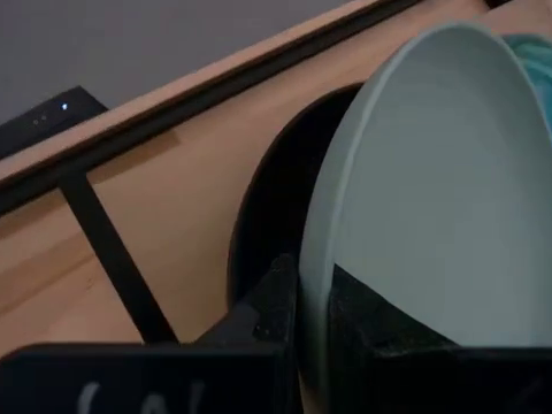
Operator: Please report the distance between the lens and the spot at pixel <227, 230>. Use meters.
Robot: 0.348 m
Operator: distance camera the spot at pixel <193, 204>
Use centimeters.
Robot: 34.4 cm
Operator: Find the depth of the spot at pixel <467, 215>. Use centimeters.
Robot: 20.2 cm
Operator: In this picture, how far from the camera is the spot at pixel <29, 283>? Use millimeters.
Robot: 287 mm
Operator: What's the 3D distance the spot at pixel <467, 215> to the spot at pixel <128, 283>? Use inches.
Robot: 10.2 in
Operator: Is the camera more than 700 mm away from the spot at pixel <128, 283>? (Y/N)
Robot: N
